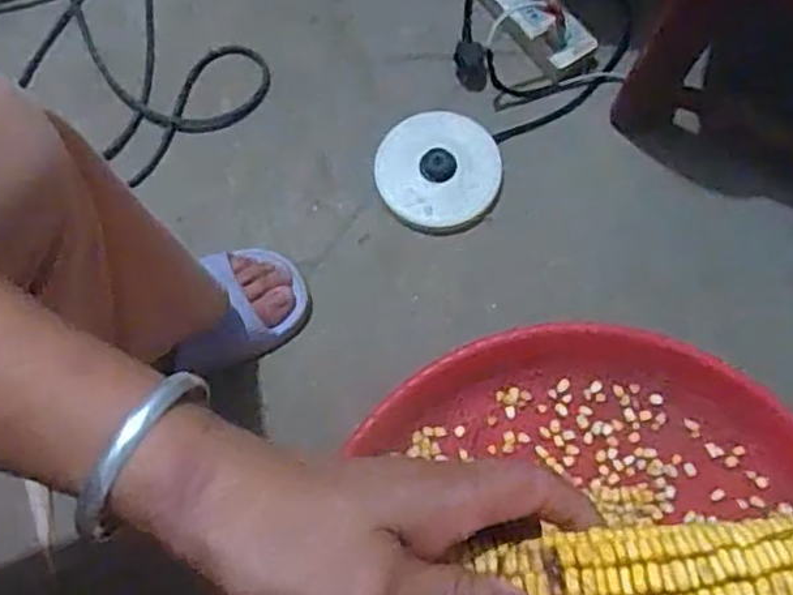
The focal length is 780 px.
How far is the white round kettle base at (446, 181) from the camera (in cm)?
78.9
